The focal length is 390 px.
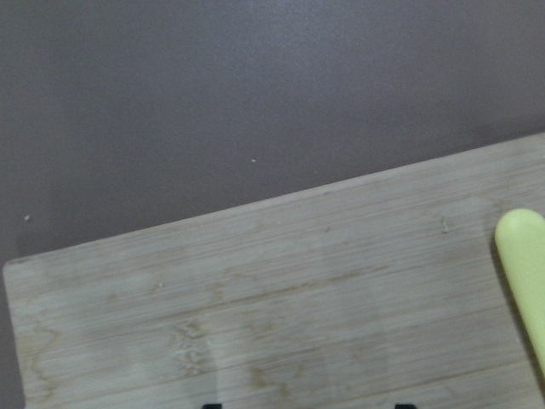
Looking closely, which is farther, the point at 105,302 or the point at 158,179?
the point at 158,179

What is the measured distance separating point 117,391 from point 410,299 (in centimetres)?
12.5

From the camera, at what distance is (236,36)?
19.3 centimetres

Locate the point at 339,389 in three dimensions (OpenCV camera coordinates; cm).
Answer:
(2.6, 7.5, 15.7)

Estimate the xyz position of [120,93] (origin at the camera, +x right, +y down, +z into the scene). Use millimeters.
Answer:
(-75, -54, 193)

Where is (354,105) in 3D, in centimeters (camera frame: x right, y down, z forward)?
(3.8, -4.6, 18.6)

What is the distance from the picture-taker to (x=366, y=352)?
158 mm

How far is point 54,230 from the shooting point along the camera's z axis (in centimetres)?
18.8

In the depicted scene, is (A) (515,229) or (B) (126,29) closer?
(A) (515,229)

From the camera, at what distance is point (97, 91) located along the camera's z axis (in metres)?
0.19

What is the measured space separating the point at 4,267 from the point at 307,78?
0.16 metres

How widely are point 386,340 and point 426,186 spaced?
0.213 feet

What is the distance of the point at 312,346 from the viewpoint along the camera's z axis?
0.16 m

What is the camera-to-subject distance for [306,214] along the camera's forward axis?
0.16 meters

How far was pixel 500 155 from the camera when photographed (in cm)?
16.4

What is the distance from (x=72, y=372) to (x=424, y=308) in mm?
147

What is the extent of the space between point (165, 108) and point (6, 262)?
105 millimetres

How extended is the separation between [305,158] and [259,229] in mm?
43

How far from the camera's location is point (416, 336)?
158mm

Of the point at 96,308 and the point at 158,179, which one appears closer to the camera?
the point at 96,308

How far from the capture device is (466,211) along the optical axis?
162 mm
